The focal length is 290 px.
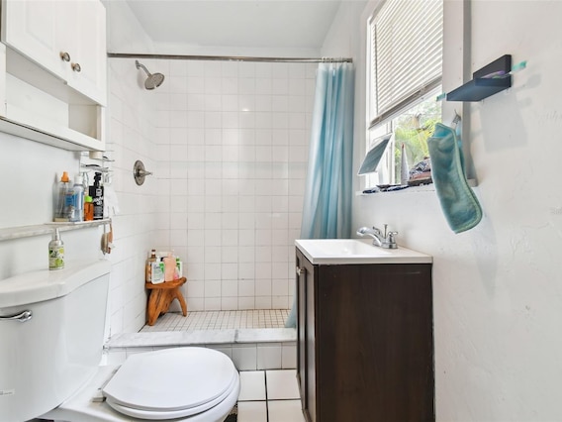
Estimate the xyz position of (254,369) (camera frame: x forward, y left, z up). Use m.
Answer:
(1.67, 0.16, -0.92)

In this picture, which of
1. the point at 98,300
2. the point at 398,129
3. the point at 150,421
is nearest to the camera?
the point at 150,421

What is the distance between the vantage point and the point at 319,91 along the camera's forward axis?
1843 millimetres

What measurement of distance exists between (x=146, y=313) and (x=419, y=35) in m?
2.45

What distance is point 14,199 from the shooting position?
103 cm

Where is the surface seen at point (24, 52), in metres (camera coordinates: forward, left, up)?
(0.85, 0.79, 0.49)

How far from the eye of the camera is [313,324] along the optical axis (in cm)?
104

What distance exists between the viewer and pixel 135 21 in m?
2.16

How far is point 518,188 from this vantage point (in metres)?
0.70

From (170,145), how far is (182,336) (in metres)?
1.60

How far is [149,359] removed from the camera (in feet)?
3.85

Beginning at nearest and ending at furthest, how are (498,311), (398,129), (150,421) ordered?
(498,311) < (150,421) < (398,129)

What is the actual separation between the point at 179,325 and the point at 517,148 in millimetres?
2265

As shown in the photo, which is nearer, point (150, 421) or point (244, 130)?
point (150, 421)

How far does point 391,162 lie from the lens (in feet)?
5.15

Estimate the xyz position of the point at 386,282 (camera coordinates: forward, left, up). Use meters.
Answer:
(1.02, -0.36, -0.25)

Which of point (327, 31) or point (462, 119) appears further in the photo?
point (327, 31)

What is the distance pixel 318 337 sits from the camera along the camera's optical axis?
3.28 feet

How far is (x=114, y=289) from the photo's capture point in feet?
5.77

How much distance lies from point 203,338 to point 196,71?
2155 mm

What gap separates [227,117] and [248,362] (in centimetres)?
193

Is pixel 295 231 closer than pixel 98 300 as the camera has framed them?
No

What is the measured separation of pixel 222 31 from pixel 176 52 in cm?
49
